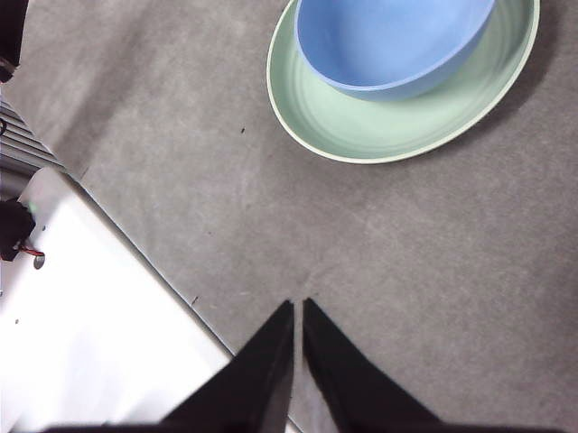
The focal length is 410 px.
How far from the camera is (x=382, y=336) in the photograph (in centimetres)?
27.5

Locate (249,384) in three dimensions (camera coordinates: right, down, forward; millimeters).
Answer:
(-9, 32, 77)

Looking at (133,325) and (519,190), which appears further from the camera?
(133,325)

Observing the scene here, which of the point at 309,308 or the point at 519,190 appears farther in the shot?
the point at 519,190

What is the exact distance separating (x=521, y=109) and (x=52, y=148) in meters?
0.504

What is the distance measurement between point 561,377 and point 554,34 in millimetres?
218

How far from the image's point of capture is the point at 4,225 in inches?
17.83

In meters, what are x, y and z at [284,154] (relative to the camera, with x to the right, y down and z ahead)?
(-0.010, -0.052, 0.349)

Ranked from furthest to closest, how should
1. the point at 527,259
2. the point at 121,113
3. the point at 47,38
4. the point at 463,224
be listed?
the point at 47,38 → the point at 121,113 → the point at 463,224 → the point at 527,259

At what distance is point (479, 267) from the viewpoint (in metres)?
0.258

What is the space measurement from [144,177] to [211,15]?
7.27 inches

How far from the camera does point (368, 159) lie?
0.287 metres

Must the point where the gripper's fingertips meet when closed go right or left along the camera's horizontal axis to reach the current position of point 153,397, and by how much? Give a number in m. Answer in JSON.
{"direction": "left", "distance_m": 0.121}

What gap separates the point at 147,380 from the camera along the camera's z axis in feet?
1.156

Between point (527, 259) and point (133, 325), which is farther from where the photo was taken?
point (133, 325)

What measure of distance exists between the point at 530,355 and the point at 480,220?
0.276ft

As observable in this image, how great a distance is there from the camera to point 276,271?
0.324 m

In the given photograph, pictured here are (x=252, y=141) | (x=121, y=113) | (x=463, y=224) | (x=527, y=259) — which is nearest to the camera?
(x=527, y=259)

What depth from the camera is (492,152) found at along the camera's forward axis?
0.890ft

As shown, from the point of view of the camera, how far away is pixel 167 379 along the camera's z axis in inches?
13.53

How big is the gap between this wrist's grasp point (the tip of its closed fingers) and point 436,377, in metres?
0.173

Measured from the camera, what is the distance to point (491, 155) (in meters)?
0.271

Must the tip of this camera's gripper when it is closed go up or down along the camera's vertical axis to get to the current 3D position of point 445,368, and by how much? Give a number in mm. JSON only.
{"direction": "down", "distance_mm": 66}

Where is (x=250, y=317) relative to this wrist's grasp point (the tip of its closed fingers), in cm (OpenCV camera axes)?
(-3.7, 5.2, 20.1)

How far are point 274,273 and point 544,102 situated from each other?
22.3 cm

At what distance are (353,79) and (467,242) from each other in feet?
0.489

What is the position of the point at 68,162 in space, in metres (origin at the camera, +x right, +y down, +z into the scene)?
(-0.268, -0.062, 0.481)
